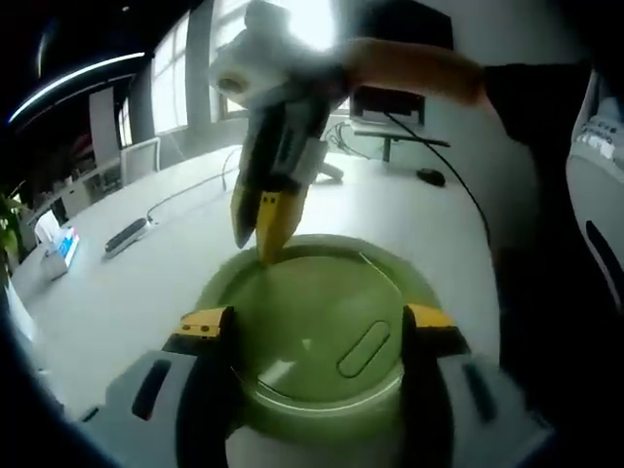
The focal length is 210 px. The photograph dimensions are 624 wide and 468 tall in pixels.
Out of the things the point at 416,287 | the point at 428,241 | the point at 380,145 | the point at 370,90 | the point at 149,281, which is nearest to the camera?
the point at 416,287

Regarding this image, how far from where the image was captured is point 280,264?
15.8 cm

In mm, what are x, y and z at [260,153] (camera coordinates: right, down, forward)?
(-50, -62, 171)

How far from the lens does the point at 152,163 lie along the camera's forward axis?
124.1 cm

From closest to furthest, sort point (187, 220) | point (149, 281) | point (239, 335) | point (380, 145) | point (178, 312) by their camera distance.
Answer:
point (239, 335)
point (178, 312)
point (149, 281)
point (187, 220)
point (380, 145)

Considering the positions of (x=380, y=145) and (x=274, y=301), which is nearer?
(x=274, y=301)

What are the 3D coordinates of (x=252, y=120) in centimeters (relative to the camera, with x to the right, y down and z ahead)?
(-6.1, -9.8, 17.1)

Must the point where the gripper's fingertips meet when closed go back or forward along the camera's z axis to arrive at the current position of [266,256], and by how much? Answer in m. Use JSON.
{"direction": "forward", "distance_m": 0.022}

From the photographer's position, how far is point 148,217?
1.135ft

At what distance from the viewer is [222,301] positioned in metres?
0.12

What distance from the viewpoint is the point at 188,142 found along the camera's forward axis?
6.987ft

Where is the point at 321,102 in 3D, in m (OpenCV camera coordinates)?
(0.003, -0.083, 0.125)

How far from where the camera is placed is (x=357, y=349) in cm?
10.1

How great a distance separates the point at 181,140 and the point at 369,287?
3019mm

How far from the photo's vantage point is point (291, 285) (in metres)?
0.14

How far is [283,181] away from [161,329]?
209 millimetres

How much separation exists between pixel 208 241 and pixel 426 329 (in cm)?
32.0

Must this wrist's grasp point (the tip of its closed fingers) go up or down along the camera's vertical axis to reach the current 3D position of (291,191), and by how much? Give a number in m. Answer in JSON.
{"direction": "up", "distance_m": 0.072}

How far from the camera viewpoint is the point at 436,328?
0.08 metres

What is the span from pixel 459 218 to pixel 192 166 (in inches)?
37.79

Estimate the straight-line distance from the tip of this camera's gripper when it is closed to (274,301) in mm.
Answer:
26

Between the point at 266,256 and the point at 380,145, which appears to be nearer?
the point at 266,256

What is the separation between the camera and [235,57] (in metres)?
0.09

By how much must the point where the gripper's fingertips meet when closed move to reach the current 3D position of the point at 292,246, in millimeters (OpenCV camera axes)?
(-18, -32, 46)

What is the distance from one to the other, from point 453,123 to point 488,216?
0.59 meters

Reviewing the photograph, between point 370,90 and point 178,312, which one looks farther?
point 370,90

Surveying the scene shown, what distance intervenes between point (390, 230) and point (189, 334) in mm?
317
